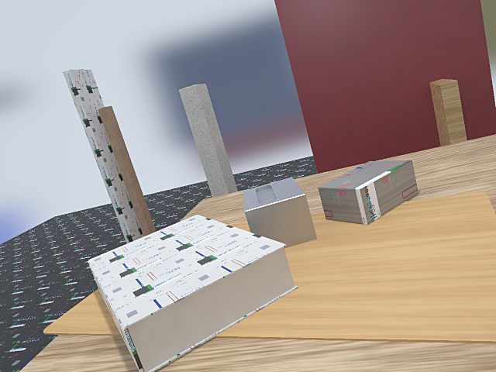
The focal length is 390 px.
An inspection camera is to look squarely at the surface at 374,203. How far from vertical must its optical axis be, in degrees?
90

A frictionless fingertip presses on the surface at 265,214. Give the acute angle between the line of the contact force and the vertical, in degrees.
90

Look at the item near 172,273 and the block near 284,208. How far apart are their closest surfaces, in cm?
1.4

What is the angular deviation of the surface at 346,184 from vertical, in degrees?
89

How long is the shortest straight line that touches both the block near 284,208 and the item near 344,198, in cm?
1.9

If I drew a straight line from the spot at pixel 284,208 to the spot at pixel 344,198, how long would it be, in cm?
6.3

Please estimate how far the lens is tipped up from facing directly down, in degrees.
78

